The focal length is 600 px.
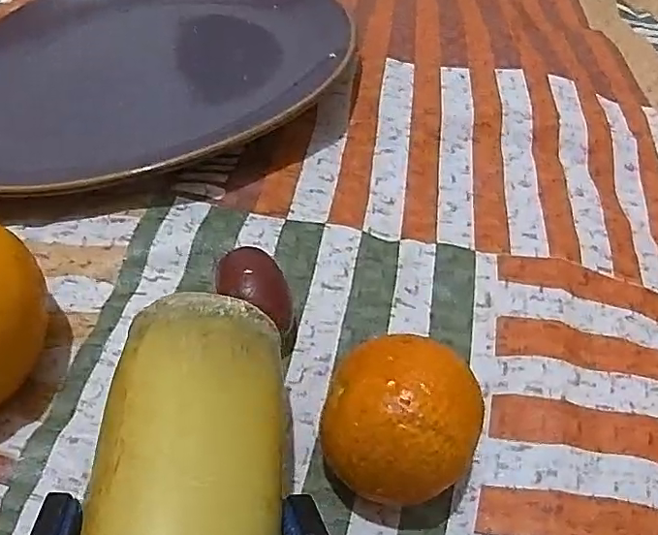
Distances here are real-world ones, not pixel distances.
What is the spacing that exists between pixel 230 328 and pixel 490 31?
233 millimetres

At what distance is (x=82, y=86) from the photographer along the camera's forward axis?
24.1cm

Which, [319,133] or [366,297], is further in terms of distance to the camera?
[319,133]

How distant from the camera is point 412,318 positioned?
6.51 inches

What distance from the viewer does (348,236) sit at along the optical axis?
0.607 feet

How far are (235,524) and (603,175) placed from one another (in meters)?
0.189

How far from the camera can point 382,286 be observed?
172 mm

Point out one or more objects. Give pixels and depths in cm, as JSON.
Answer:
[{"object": "empty plate", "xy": [134, 65], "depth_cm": 25.0}]

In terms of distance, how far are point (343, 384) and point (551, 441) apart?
61 mm

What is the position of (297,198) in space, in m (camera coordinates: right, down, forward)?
(-0.010, -0.023, 0.195)

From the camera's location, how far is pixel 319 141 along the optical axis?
217mm

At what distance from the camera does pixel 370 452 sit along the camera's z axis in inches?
4.54

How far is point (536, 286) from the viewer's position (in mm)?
174

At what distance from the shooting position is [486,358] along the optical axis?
15.8 cm

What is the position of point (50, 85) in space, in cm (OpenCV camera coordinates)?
(-12.1, -8.7, 24.4)

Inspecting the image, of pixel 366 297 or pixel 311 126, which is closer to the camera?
pixel 366 297

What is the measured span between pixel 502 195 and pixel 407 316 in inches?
2.63

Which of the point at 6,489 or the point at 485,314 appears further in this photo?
the point at 485,314
